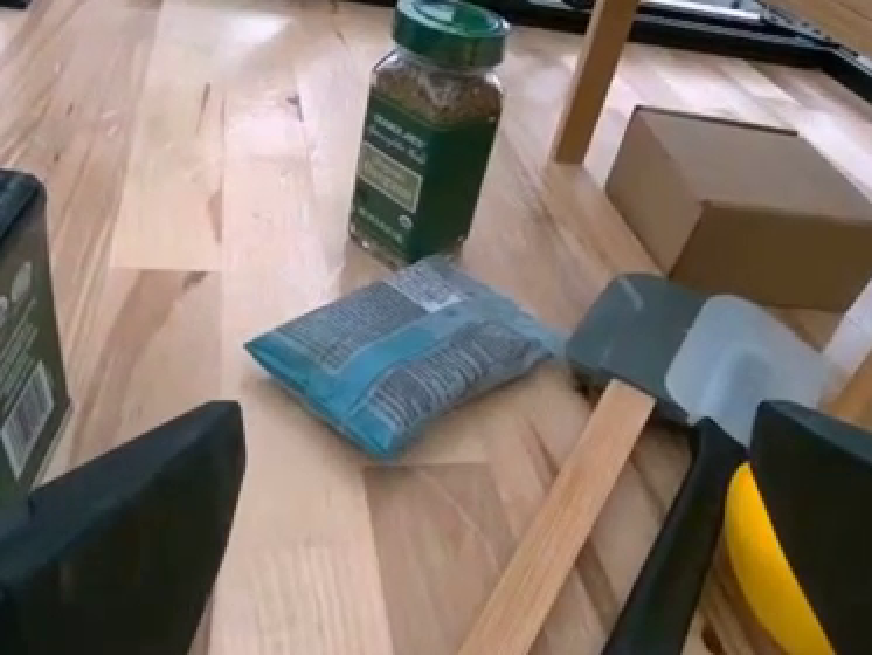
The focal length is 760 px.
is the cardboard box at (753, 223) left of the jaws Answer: no
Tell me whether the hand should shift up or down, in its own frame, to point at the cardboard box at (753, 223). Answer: down
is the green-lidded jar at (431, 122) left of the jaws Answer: yes
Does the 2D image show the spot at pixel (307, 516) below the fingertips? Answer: yes
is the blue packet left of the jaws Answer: yes
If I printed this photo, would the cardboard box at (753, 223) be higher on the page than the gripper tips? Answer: yes
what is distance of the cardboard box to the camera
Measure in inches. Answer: 13.5 inches
